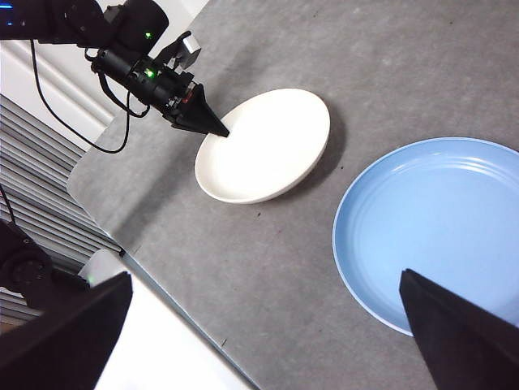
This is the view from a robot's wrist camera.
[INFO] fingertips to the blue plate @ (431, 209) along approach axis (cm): 23.0
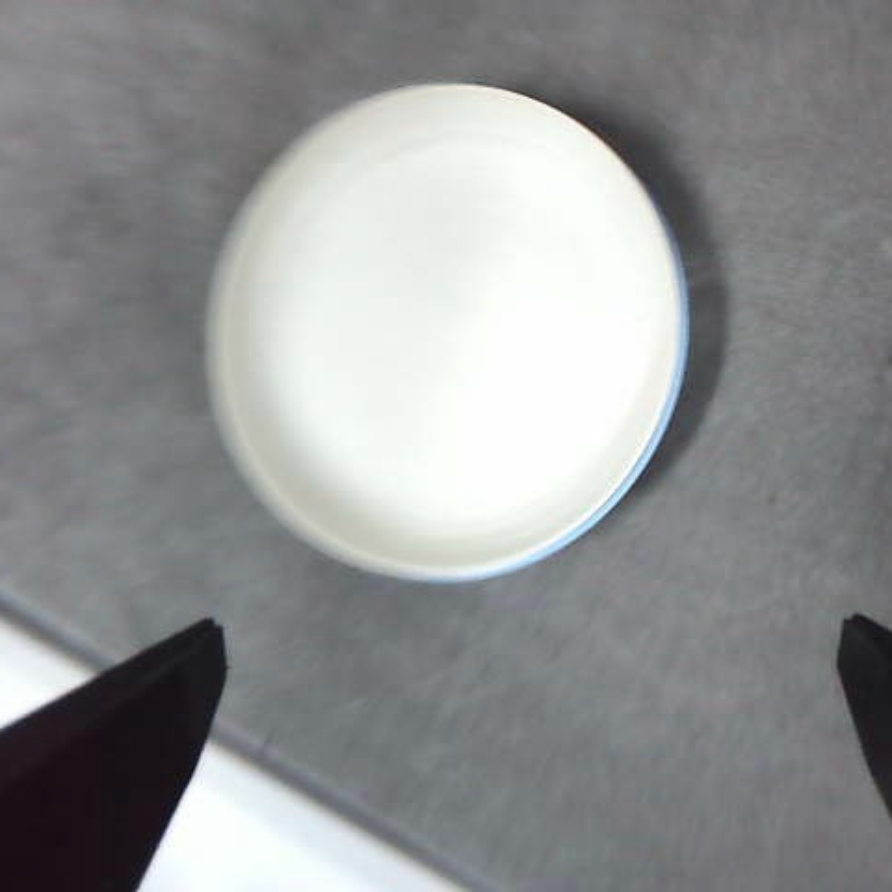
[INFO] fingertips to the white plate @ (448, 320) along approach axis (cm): 25.6
